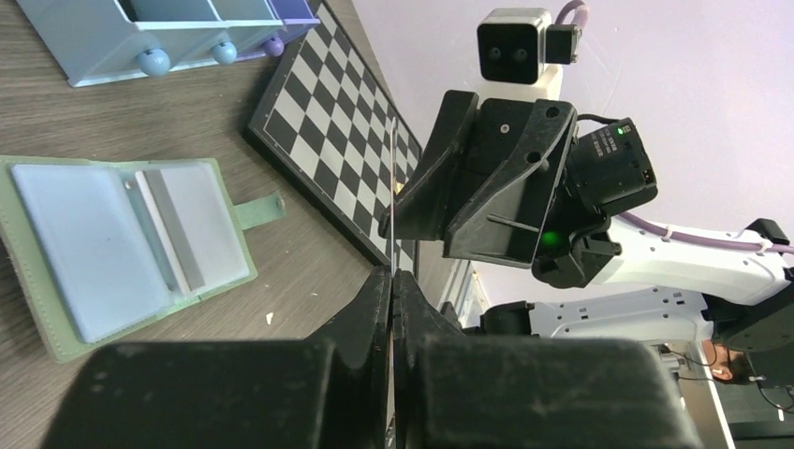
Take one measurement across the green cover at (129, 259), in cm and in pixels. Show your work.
True size ≈ 15.5 cm
Edge pixels: (10, 259), (251, 259)
Size in pixels = 251 − 10 = 241 px
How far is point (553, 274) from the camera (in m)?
0.357
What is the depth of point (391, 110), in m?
0.673
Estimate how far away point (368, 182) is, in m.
0.519
